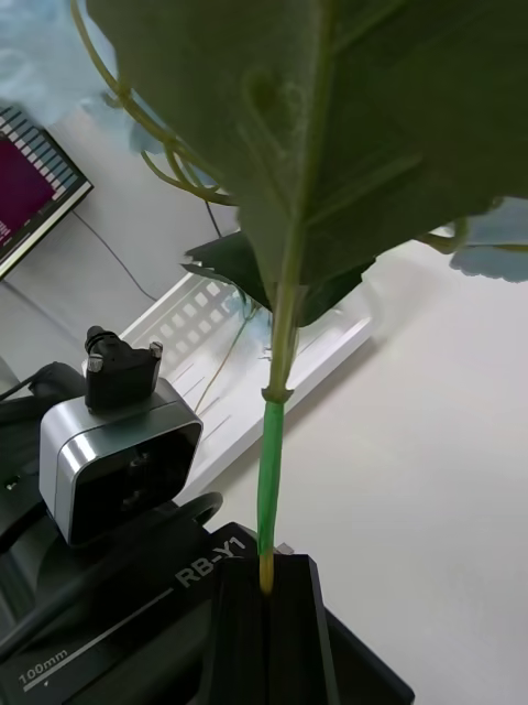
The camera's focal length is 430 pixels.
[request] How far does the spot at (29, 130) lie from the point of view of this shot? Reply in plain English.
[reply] The spot at (29, 130) sits about 167.8 cm away.
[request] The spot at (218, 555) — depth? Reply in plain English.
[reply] 16.0 cm.
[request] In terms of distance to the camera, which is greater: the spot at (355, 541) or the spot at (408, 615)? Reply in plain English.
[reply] I think the spot at (355, 541).
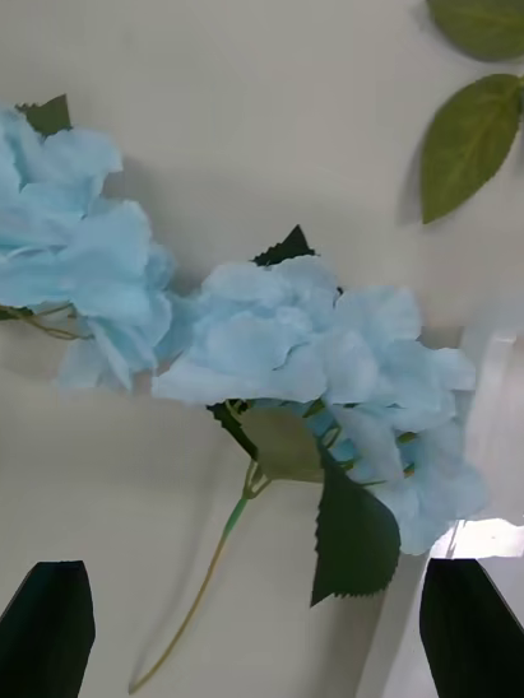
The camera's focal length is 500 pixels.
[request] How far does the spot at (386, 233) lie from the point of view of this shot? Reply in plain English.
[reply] The spot at (386, 233) sits about 24.8 cm away.
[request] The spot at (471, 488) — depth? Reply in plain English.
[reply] 22.3 cm.
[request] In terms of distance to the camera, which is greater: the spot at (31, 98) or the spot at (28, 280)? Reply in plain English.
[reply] I think the spot at (31, 98).
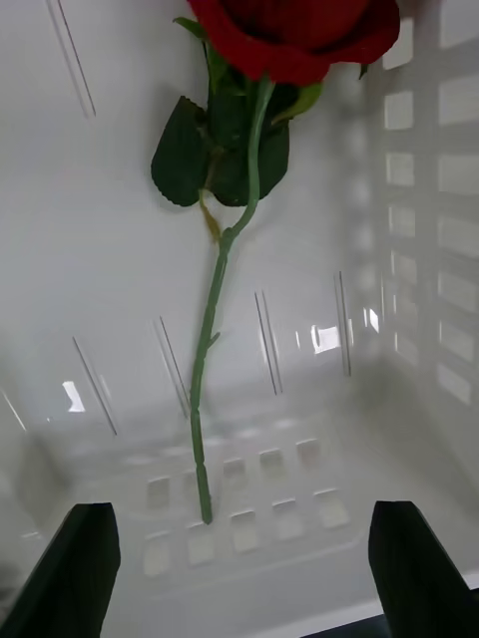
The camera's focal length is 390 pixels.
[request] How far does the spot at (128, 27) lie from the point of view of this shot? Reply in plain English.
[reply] The spot at (128, 27) sits about 16.5 cm away.
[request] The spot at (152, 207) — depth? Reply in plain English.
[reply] 19.7 cm.
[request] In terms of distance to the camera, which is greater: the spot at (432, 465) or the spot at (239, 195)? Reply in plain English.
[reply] I think the spot at (432, 465).
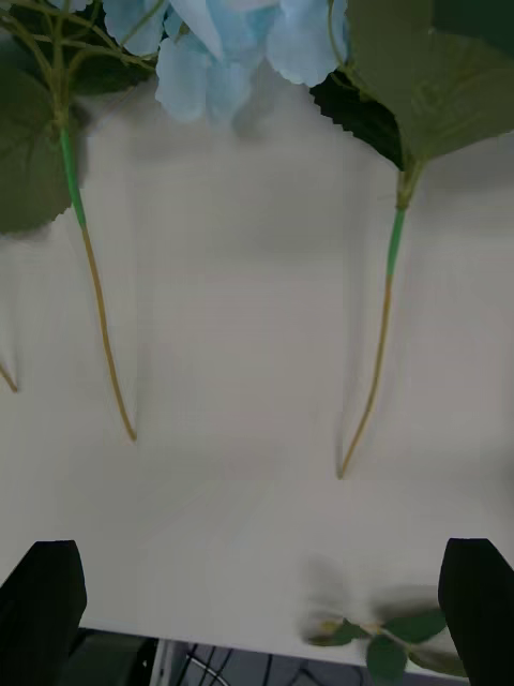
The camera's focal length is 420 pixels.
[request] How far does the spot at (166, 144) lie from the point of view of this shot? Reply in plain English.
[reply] The spot at (166, 144) sits about 21.9 cm away.
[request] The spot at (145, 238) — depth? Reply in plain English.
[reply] 24.0 cm.
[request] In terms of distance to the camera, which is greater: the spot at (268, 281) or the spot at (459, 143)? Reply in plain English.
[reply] I think the spot at (268, 281).
